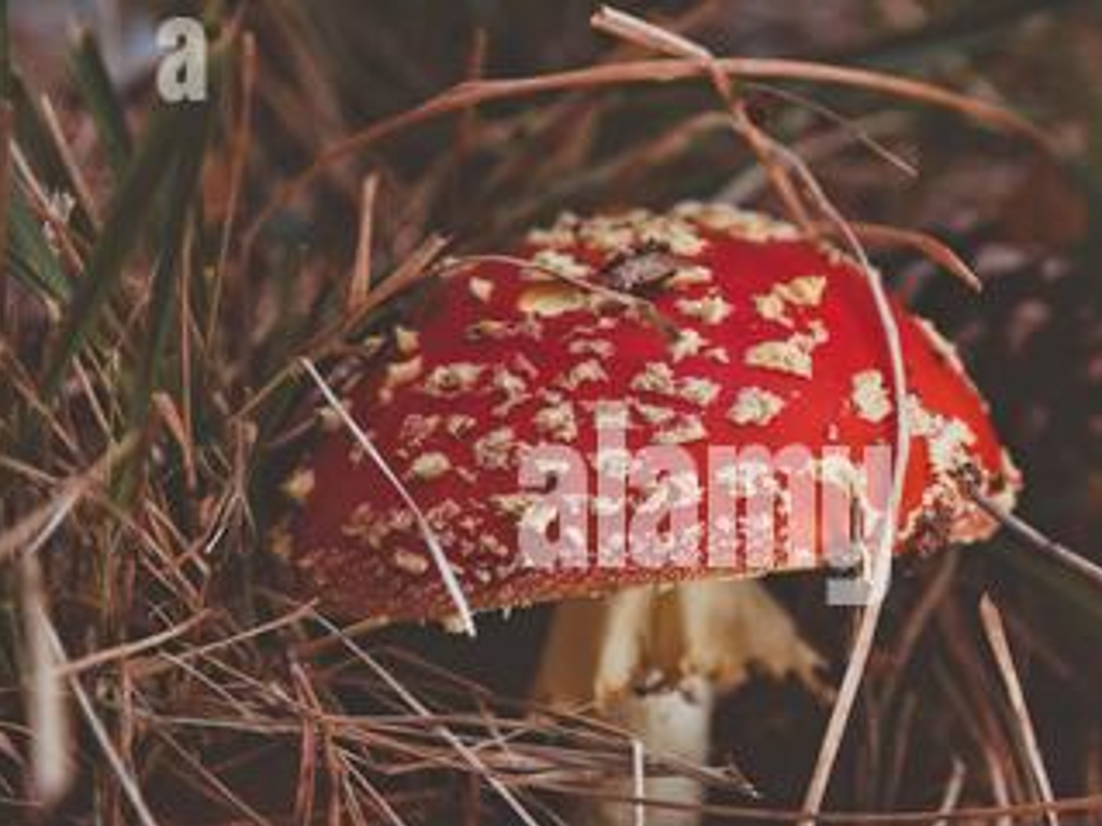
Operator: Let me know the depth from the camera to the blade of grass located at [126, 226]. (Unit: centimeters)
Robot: About 28.7 centimeters.
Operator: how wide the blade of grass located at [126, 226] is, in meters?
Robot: About 0.006 meters.
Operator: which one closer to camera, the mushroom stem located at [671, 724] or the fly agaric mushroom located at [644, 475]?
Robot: The fly agaric mushroom.
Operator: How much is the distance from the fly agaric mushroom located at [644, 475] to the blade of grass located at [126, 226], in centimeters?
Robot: About 7.5 centimeters.
